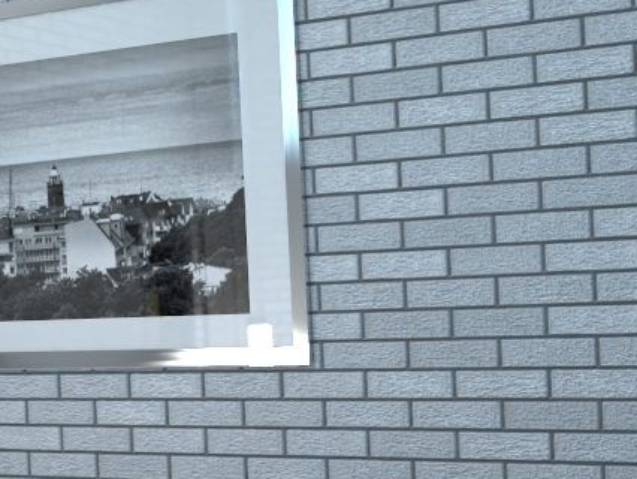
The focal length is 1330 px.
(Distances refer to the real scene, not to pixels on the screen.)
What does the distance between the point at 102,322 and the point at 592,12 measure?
1539 millimetres

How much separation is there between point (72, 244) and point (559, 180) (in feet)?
4.54

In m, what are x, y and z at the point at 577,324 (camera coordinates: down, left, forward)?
(0.19, -0.59, 2.96)

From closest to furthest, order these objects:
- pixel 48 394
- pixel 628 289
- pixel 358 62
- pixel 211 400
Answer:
1. pixel 628 289
2. pixel 358 62
3. pixel 211 400
4. pixel 48 394

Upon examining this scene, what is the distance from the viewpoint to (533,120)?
3.01m

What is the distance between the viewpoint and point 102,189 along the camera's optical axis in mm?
3589

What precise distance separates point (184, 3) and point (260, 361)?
94 centimetres

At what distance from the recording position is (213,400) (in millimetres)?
3440

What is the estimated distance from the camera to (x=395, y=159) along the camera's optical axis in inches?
125

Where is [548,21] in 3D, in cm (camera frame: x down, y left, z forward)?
(-49, -52, 300)

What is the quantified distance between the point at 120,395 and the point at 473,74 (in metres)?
1.30

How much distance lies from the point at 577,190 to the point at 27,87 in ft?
5.25

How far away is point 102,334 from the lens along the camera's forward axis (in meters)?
3.59

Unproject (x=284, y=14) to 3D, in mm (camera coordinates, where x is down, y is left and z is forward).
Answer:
(-557, 82, 3311)

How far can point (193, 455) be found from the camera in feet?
11.4

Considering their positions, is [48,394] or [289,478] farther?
[48,394]

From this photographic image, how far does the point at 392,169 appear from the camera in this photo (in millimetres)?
3190

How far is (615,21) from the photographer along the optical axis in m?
2.92

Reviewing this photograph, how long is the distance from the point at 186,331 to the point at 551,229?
40.2 inches

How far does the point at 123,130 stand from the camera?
3.56 metres

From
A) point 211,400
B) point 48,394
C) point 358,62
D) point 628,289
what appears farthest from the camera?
point 48,394

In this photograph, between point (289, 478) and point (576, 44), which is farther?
point (289, 478)

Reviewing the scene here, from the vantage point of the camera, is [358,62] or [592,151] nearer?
[592,151]
